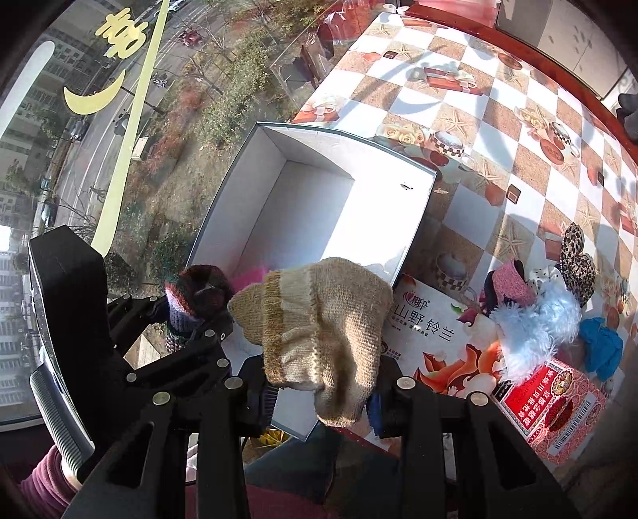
Tell me the distance from the viewpoint to the point at (443, 264). [inches] A rough figure will do. 11
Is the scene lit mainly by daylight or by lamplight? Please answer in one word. Daylight
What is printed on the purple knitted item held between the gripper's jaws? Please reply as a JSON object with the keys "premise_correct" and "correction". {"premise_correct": false, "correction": "The knitted item at the gripper's jaws is beige, not purple."}
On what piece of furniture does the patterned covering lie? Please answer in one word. Table
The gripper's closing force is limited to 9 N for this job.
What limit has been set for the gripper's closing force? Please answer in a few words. A limit of 9 N
